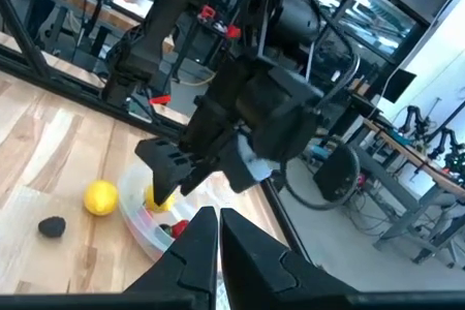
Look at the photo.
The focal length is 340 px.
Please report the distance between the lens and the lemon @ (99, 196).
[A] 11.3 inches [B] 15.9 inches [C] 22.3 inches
B
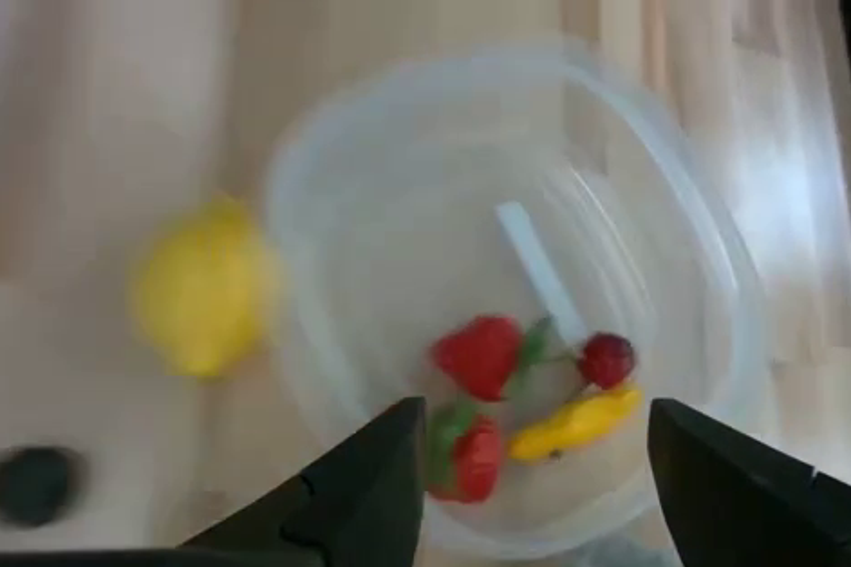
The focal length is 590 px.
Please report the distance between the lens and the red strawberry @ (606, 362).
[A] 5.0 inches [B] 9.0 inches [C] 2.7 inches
B
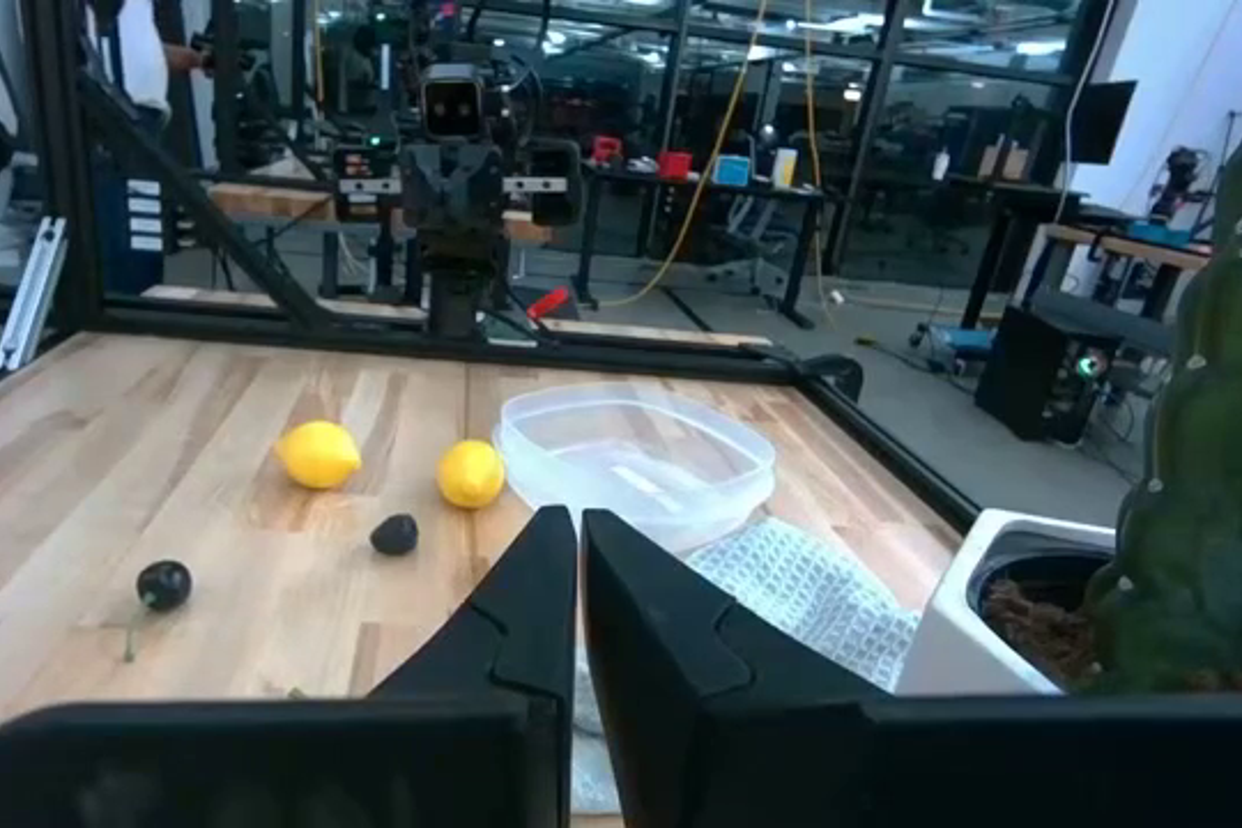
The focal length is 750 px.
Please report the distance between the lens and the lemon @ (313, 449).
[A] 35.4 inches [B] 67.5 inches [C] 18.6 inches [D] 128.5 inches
C
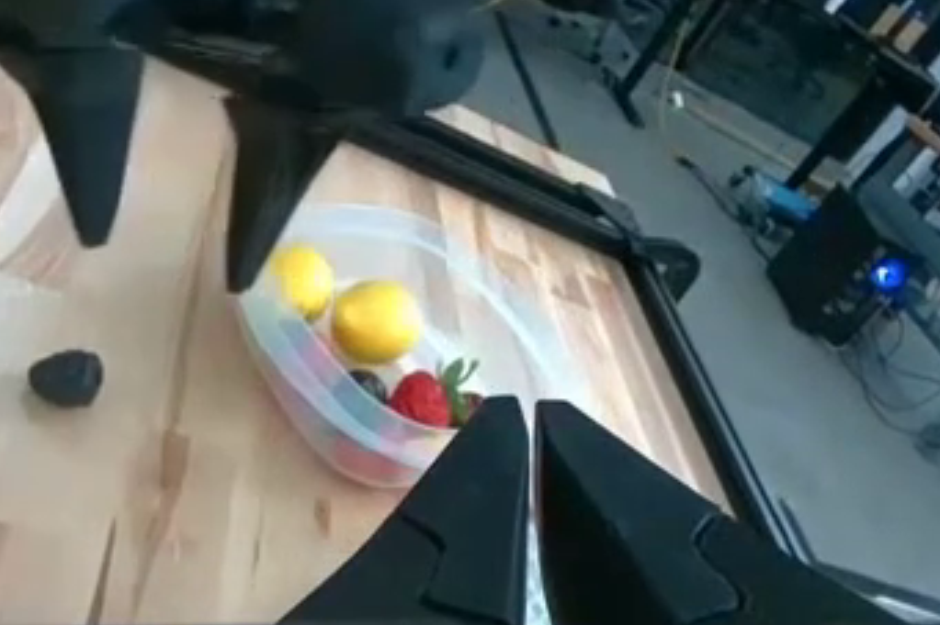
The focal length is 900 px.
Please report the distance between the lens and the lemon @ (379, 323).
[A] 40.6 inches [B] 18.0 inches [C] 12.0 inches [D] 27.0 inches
B
